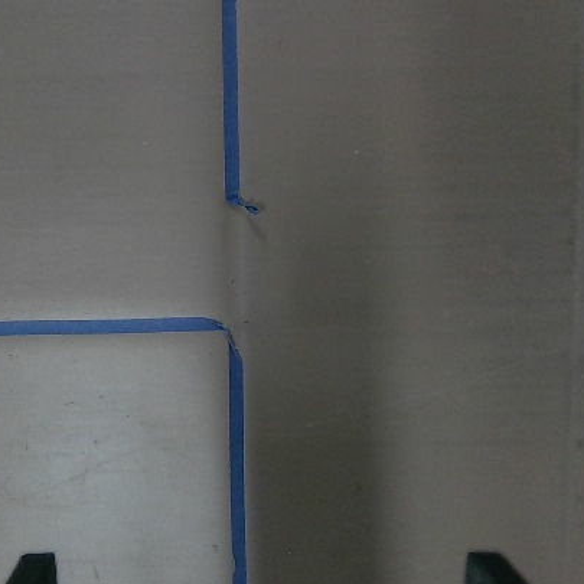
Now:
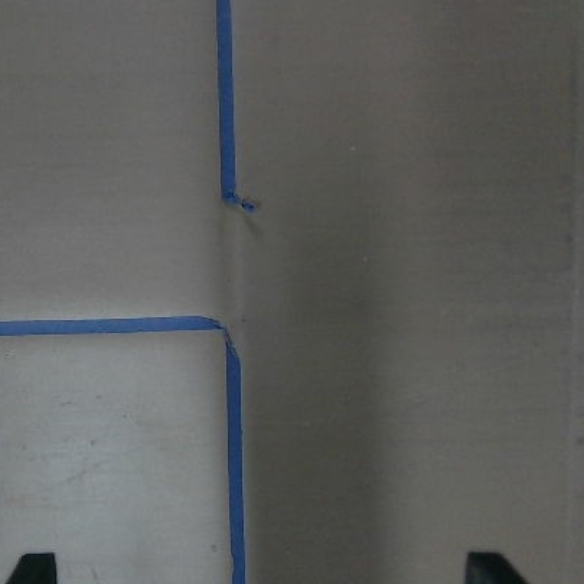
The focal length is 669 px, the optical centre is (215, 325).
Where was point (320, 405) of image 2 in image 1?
[322, 407]
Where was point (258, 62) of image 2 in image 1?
[263, 65]
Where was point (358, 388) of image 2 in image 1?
[360, 390]
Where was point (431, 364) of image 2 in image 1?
[433, 366]
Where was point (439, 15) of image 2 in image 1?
[443, 19]
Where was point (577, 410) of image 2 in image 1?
[577, 413]
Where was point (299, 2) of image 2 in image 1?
[304, 5]
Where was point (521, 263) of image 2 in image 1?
[523, 266]
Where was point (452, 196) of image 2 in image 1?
[454, 200]
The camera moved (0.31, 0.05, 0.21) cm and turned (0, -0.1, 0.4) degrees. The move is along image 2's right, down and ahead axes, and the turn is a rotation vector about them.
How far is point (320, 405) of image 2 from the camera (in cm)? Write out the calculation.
In image 1: (322, 407)
Lens distortion: small
Without the rotation = (322, 407) rotated by (0, 0.1, -0.4) degrees = (324, 406)
Parallax in x = 324 − 320 = 4 px, too small to triangulate
Estimated depth ≈ 47.4 cm
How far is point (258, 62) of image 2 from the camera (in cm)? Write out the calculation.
In image 1: (263, 65)
Lens distortion: small
Without the rotation = (263, 65) rotated by (0, 0.1, -0.4) degrees = (262, 65)
Parallax in x = 262 − 258 = 4 px, too small to triangulate
Estimated depth ≈ 45.4 cm
